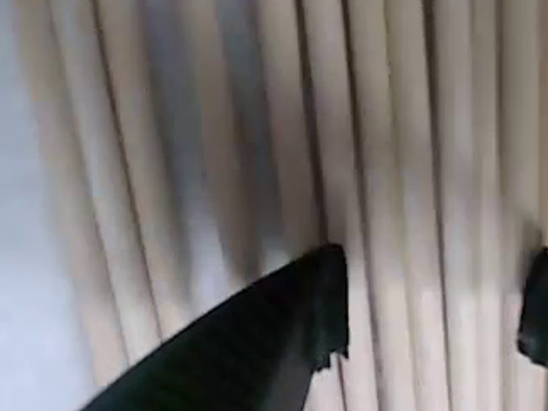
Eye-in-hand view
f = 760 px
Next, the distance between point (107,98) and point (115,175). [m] Approximately 0.013 metres.
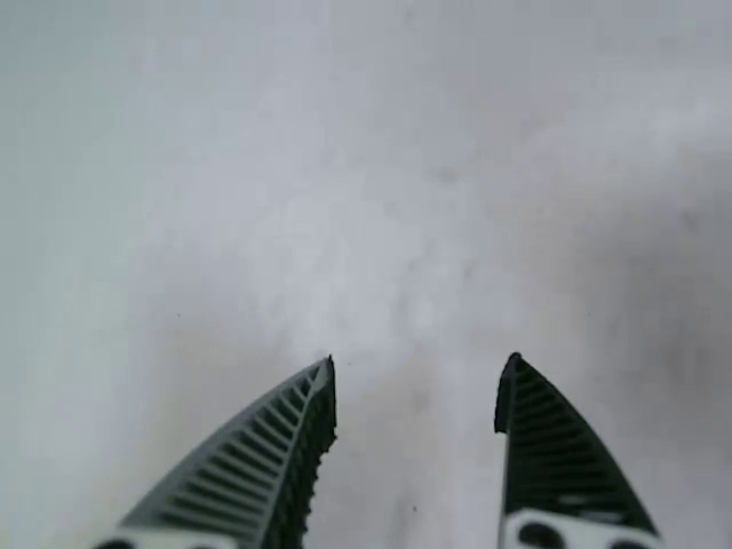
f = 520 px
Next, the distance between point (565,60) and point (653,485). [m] Approximately 0.149 metres.
